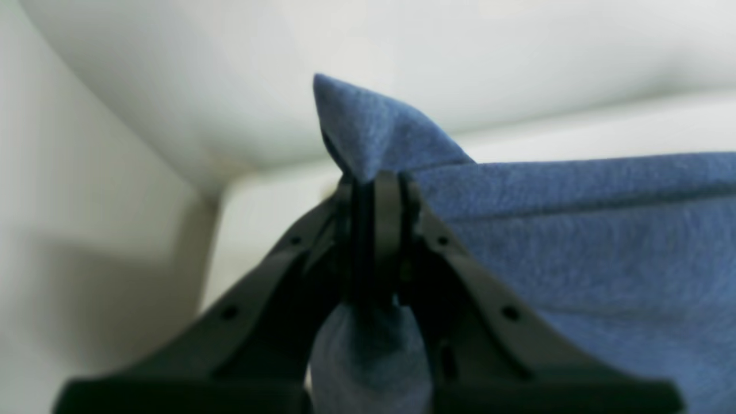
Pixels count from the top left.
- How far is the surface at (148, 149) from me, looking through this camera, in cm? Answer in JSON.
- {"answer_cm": 62.0}
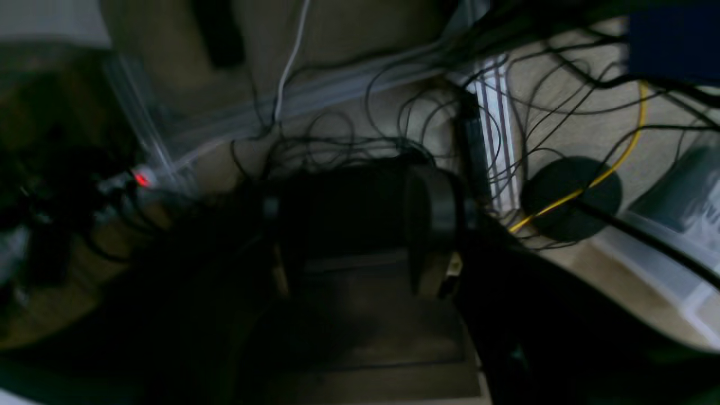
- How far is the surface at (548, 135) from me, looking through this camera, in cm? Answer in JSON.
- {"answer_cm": 29.3}
